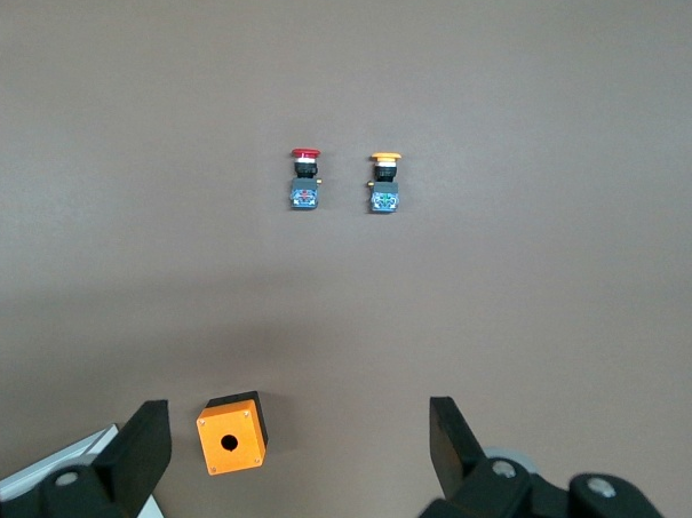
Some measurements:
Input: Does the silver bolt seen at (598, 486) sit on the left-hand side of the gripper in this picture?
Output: no
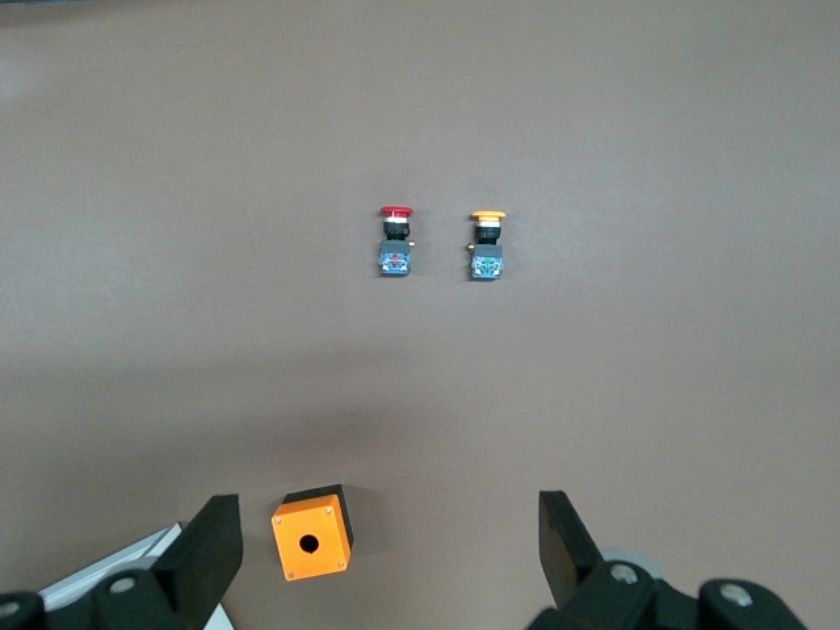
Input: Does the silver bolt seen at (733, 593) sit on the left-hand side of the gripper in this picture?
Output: no
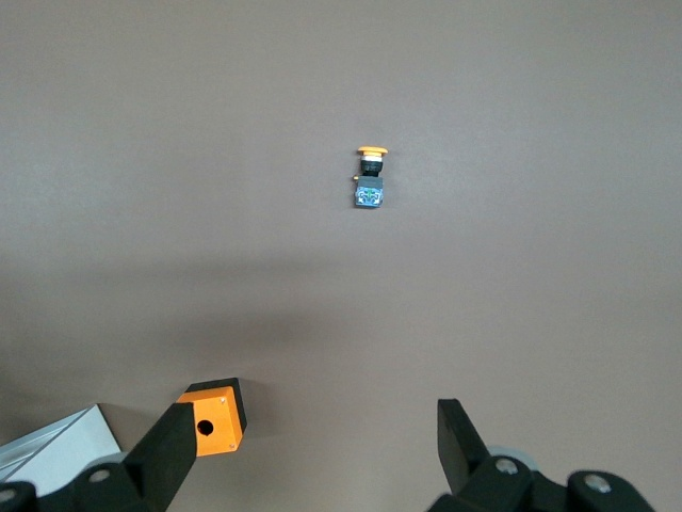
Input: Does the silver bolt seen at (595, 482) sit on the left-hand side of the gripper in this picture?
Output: no
